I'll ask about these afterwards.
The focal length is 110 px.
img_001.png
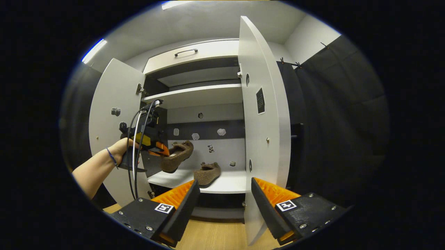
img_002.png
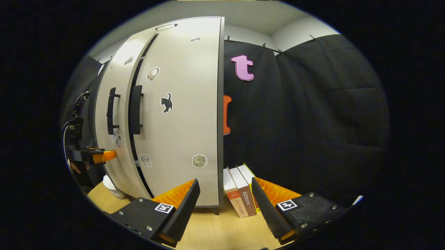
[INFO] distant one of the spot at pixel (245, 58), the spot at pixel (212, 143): The spot at pixel (245, 58)
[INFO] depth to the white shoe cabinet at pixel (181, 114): 27.4 cm
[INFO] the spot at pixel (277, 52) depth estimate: 85.1 cm
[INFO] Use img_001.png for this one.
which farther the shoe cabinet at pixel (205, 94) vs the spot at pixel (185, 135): The spot at pixel (185, 135)
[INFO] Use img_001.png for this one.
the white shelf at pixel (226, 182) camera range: 44.9 cm
